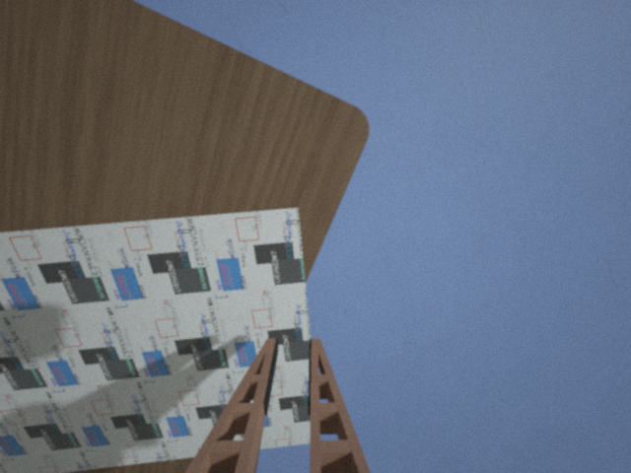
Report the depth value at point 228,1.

117 mm

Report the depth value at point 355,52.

127 mm

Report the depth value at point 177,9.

117 mm

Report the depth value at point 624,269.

180 mm

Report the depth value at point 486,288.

178 mm

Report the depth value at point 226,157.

138 mm

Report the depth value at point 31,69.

119 mm

